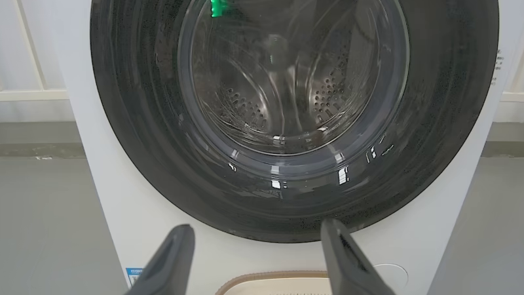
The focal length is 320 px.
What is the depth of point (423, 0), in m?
0.362
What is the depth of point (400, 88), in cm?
43.6
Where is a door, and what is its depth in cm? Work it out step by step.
Position in the image: (438, 109)
Edges: (99, 94), (486, 94)
Apparent span = 486 − 99 = 387 px
Real span ≈ 48.0 cm
Depth = focal length × real span ÷ apparent span = 320 × 48.0 ÷ 387 = 39.7 cm
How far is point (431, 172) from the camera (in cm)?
44.9
